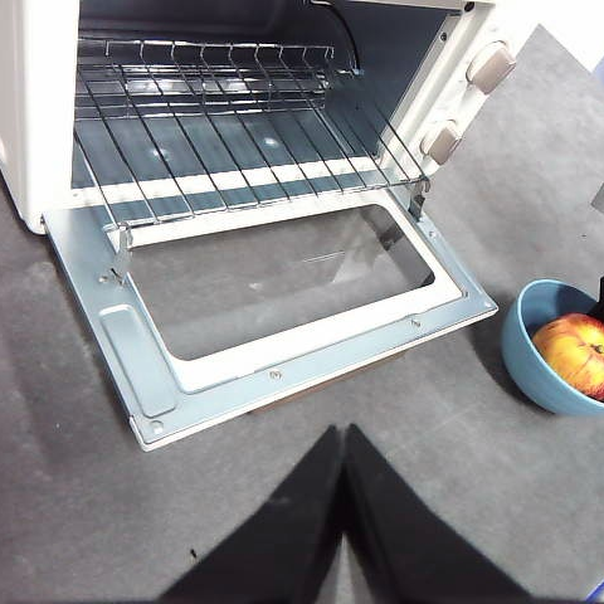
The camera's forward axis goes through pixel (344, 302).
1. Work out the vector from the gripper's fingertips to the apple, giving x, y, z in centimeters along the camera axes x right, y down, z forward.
(17.9, 0.6, 31.2)
